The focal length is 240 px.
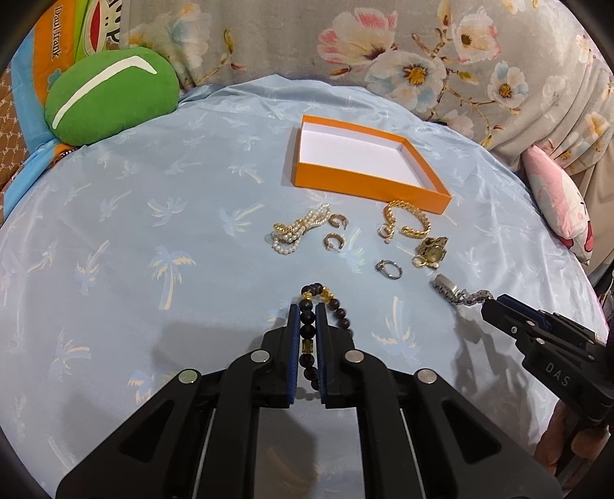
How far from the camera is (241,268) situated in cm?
17.7

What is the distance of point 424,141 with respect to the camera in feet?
1.51

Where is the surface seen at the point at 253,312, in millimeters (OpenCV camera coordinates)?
(-37, 43, 155)

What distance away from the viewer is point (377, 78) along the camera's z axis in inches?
18.70

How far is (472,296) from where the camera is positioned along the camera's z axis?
0.17 metres

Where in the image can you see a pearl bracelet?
[299,230]

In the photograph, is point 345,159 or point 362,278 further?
point 345,159

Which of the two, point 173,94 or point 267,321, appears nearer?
point 267,321

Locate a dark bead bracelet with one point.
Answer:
[314,288]

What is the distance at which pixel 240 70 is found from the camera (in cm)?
44.9

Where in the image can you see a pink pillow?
[560, 207]

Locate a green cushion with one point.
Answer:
[111,96]

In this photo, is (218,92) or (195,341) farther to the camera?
(218,92)

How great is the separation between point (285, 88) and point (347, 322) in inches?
20.48

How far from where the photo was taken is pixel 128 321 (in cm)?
12.7

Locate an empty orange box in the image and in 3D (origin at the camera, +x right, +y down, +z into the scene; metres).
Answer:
(368,184), at (0.071, -0.075, 0.259)

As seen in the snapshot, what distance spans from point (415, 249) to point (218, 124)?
37.5 cm

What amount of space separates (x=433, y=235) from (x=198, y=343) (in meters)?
0.26

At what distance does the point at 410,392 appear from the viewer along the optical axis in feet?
0.21

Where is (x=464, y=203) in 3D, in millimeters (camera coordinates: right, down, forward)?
(269, -79, 333)

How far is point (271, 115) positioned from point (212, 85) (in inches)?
9.29

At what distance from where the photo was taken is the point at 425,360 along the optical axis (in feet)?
0.48
